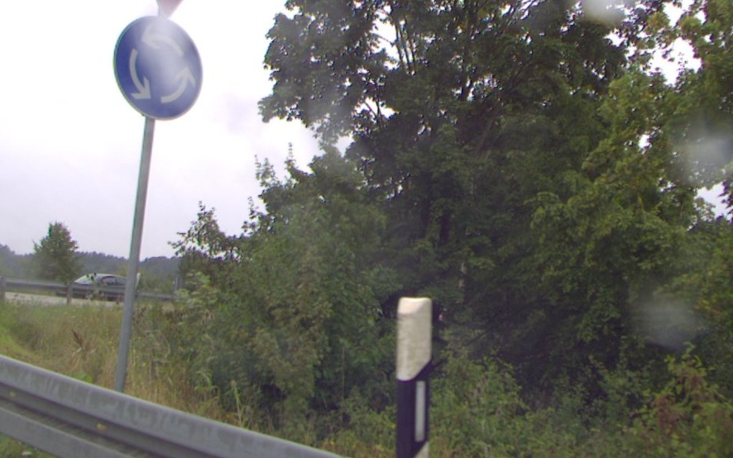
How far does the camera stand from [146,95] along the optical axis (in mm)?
4909

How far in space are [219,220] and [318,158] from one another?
8.94 ft

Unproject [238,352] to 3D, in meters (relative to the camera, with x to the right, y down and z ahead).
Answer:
(-1.36, 1.27, 8.64)

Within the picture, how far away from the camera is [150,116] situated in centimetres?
492

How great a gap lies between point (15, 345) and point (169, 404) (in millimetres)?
5540

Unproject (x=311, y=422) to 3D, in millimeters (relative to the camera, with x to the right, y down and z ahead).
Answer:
(-554, 1850, 8004)

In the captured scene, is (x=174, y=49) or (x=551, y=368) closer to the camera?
(x=174, y=49)

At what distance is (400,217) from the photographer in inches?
679

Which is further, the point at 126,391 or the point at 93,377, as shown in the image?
the point at 93,377

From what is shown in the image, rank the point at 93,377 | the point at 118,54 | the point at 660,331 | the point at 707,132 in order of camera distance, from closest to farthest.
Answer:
the point at 118,54, the point at 707,132, the point at 93,377, the point at 660,331

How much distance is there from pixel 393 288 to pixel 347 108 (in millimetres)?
4356

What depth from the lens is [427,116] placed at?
614 inches

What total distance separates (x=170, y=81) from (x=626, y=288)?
35.2ft

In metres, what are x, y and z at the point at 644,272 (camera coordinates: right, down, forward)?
(4.37, 0.66, 12.82)

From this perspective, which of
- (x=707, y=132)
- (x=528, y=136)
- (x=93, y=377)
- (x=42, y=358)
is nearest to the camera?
(x=707, y=132)

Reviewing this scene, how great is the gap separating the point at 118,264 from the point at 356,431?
51.8 metres

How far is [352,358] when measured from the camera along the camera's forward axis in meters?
9.56

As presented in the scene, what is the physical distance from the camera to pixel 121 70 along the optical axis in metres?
4.81

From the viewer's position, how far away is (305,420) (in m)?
7.61

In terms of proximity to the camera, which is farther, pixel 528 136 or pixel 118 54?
pixel 528 136

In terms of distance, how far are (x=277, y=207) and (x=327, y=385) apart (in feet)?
16.1

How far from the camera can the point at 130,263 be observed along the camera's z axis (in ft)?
186

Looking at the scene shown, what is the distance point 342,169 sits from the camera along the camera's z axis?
41.1 ft
